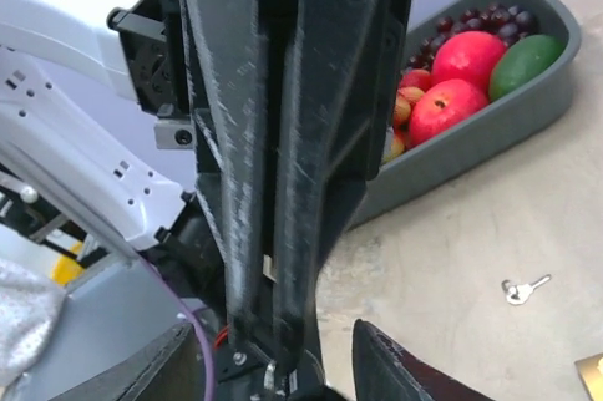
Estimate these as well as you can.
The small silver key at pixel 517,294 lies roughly 29 cm from the fingertips.
